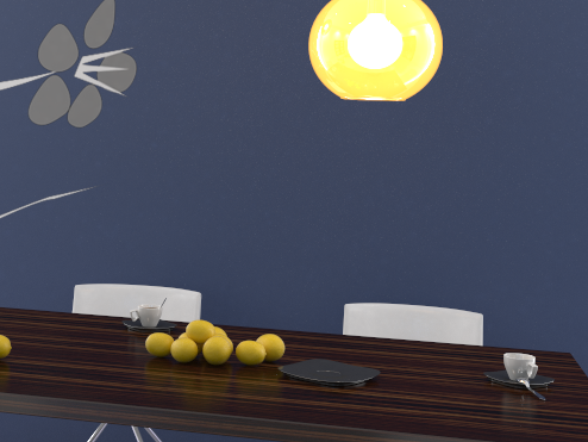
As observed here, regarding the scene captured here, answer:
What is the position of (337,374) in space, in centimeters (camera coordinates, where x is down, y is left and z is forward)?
(41, -11, 289)

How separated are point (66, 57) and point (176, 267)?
1042 millimetres

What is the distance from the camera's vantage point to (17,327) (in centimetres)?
330

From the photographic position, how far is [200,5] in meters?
4.46

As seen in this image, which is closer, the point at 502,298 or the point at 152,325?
the point at 152,325

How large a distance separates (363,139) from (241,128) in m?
0.52

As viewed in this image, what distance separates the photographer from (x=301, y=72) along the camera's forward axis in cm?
443

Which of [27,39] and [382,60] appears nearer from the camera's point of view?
[382,60]

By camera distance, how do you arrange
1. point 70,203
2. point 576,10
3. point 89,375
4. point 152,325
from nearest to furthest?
point 89,375
point 152,325
point 576,10
point 70,203

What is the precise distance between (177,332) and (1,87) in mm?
1804

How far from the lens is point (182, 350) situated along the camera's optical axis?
9.52 feet

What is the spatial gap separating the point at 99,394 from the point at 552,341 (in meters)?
2.39

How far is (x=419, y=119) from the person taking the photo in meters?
4.39

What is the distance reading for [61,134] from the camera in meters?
4.57

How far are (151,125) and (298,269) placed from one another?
0.88 meters

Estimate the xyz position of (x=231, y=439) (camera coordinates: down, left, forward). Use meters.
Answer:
(0.92, 0.27, 4.58)

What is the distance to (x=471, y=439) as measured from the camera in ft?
7.77

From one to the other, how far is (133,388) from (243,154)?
2.01m

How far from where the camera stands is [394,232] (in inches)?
175

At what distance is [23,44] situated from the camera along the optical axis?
180 inches

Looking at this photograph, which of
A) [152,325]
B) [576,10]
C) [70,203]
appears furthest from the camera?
[70,203]

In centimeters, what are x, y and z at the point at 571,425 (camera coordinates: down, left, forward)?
(46, -63, 254)

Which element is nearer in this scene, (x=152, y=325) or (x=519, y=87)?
(x=152, y=325)
